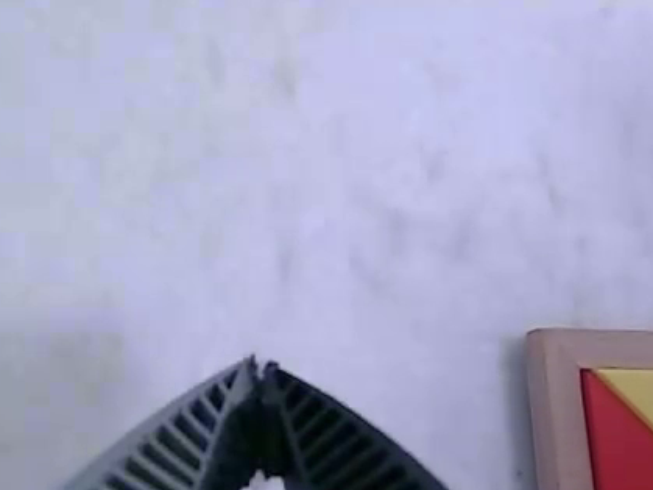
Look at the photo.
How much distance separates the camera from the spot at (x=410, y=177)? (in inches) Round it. Roughly 7 in
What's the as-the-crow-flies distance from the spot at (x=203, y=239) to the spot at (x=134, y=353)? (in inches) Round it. Roughly 1 in
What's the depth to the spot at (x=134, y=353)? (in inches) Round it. Roughly 6 in
